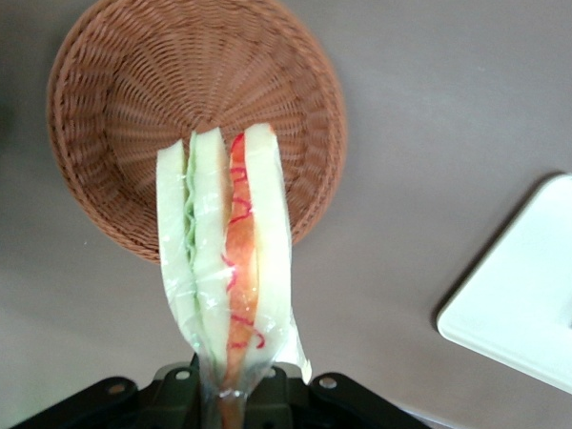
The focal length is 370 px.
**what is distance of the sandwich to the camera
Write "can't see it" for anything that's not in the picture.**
Around 12.1 cm.

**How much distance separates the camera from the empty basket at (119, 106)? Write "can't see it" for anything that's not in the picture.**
It's about 39.1 cm away.

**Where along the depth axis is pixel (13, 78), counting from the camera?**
Around 39.2 cm.

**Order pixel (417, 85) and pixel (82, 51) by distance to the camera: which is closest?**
That would be pixel (82, 51).

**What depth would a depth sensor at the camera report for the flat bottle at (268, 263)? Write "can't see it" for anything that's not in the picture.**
can't see it

